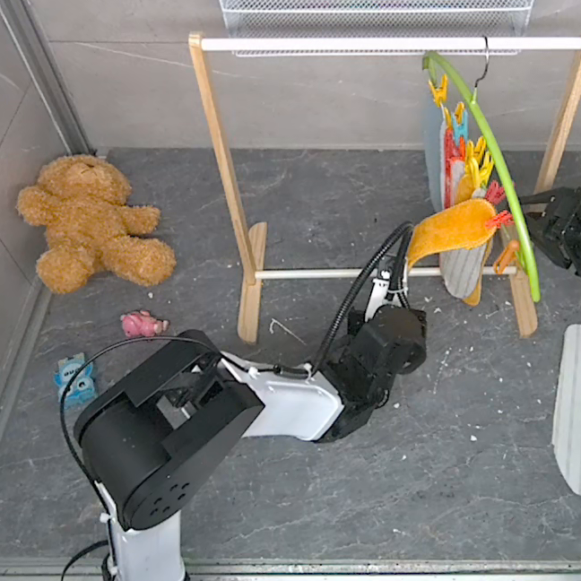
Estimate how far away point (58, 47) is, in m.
1.099
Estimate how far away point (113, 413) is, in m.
0.500
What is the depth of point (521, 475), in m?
0.858
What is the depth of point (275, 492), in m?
0.844
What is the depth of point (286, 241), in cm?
110.0
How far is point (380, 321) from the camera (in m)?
0.716
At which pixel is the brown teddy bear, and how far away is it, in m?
(84, 210), 1.035 m
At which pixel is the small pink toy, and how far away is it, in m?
(140, 324), 0.965 m
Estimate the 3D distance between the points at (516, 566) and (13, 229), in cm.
85.8
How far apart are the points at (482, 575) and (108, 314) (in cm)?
64.7
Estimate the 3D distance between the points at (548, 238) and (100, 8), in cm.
78.8
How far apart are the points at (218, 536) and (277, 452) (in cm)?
12.2
